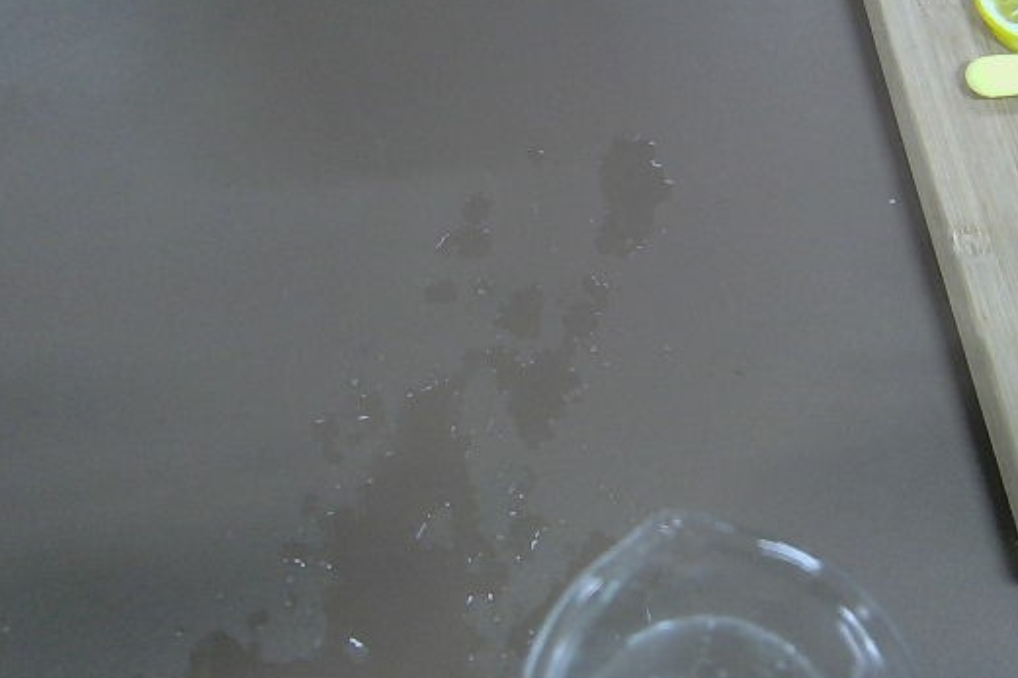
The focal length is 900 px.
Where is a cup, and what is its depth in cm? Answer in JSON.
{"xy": [706, 630], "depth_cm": 35.4}
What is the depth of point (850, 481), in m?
0.37
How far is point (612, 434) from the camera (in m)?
0.38
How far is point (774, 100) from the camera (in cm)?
44.3
